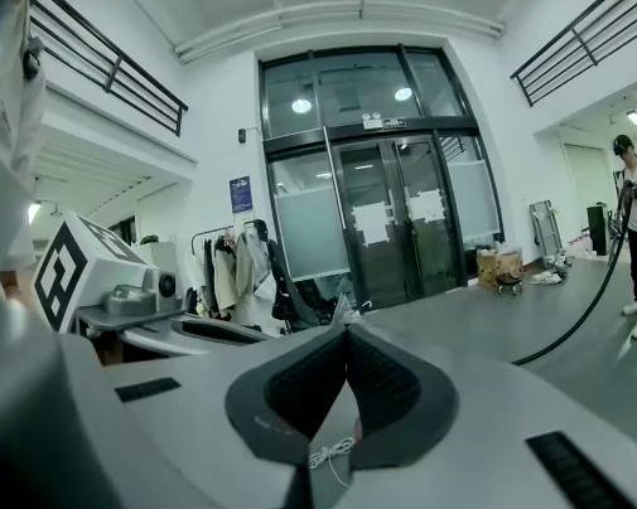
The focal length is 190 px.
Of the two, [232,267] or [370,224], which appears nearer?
[232,267]

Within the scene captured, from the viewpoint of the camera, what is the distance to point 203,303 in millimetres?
2137

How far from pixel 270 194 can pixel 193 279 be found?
59.30 inches

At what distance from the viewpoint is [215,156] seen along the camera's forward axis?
2.387 meters

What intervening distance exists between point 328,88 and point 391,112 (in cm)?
113.2

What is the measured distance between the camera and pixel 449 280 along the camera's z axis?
8.183 ft

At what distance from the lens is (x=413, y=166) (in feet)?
7.706

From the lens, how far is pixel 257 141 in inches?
93.02

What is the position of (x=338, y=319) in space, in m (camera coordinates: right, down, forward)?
(0.235, 0.802, 2.305)

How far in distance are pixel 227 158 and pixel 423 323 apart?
10.792 ft

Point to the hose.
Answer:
(580, 321)

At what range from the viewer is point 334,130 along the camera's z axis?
235.2cm

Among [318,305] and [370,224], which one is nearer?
[370,224]

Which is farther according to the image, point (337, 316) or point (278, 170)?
point (278, 170)

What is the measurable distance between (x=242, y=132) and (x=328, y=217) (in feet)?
5.570

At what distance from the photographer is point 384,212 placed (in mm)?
2486

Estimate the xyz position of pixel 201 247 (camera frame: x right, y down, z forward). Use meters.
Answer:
(-1.518, -0.060, 2.324)

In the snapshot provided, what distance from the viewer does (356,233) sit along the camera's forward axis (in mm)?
2570
